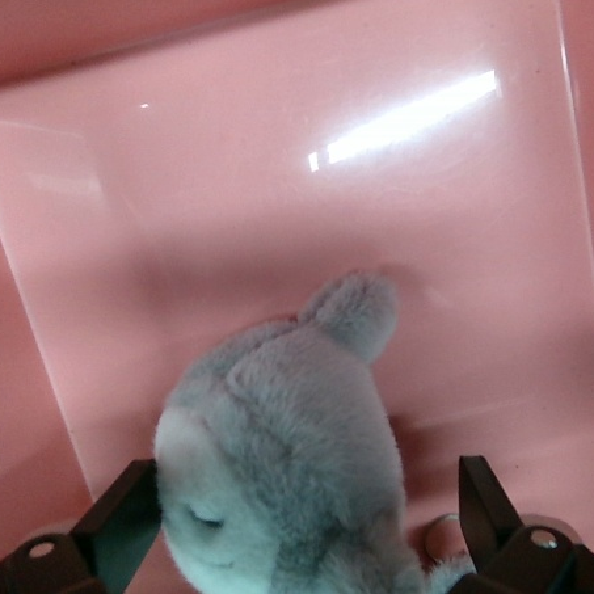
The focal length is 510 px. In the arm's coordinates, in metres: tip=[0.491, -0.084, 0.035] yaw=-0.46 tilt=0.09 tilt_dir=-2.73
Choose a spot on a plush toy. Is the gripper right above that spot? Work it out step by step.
Plush toy: pixel (281, 477)
Where the gripper would land: (309, 467)
Error right in the image ≈ -0.003 m
Error up in the image ≈ 0.017 m
Image right, in the arm's axes = (cos(yaw), sin(yaw)) = (cos(-0.46), sin(-0.46)) = (0.896, -0.444)
Image up, in the arm's axes = (-sin(yaw), cos(yaw)) = (0.444, 0.896)
Move = error right · image right + error up · image up = -0.003 · (0.896, -0.444) + 0.017 · (0.444, 0.896) = (0.005, 0.017) m
New position = tip + move = (0.491, -0.084) + (0.005, 0.017) = (0.496, -0.067) m
Distance to move = √(0.005² + 0.017²) = 0.018 m
Lined up (within 0.02 m)? 0.018 < 0.02, so yes
